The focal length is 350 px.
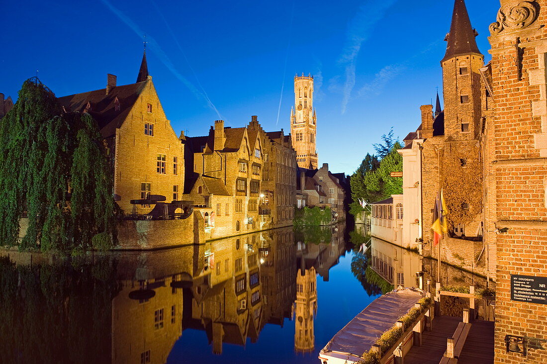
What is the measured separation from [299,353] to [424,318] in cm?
400

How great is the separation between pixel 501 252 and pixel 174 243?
28.2 meters

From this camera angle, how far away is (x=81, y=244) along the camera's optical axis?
22.5 metres

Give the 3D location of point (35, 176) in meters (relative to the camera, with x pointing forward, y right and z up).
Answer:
(20.59, -14.05, 0.31)

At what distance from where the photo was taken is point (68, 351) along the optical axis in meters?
10.0

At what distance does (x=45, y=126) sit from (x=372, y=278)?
72.8ft

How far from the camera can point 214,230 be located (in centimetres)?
3834

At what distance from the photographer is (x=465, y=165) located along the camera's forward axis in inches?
1045

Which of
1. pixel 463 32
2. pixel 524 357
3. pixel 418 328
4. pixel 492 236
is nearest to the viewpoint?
pixel 524 357

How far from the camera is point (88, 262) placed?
23656 mm

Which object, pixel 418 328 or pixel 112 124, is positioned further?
pixel 112 124

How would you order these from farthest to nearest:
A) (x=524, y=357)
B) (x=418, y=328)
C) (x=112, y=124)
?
(x=112, y=124) > (x=418, y=328) > (x=524, y=357)

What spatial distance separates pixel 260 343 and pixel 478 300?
34.0ft

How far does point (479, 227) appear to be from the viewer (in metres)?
24.9

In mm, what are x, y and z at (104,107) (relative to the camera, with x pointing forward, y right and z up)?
(38969, -18877, 8344)

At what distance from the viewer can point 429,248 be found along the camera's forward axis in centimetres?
2739

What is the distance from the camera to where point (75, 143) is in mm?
22797

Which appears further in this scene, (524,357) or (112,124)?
(112,124)

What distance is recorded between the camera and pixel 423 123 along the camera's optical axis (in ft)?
96.6

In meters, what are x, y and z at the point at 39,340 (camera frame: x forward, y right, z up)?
(10.70, -7.18, -4.86)

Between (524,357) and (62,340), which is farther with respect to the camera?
(62,340)

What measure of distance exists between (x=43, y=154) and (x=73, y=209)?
12.2ft

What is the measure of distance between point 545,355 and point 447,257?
61.7 ft
